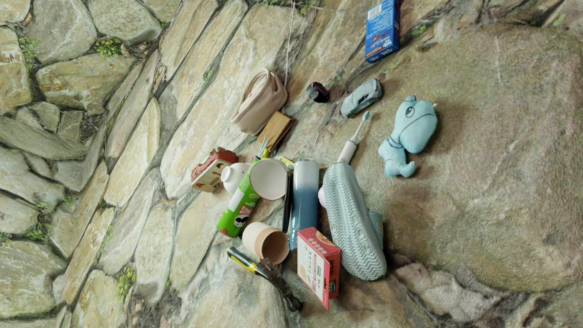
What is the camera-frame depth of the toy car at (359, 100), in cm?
98.9
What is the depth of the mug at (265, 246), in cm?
103.8
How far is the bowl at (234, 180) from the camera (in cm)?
128.9
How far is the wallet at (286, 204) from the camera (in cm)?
101.0
